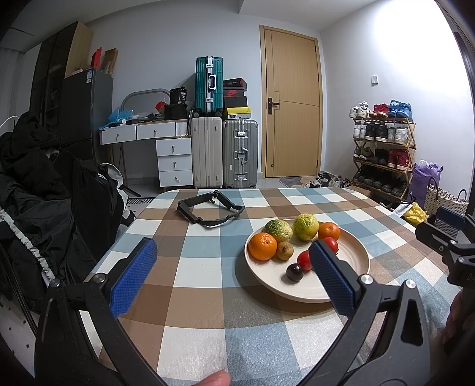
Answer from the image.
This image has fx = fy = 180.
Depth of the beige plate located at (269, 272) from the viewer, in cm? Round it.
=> Somewhere near 23 centimetres.
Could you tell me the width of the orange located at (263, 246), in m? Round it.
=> Approximately 0.04 metres.
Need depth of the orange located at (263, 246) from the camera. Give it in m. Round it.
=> Around 0.24 metres.
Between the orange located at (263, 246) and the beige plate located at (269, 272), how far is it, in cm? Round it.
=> 4 centimetres
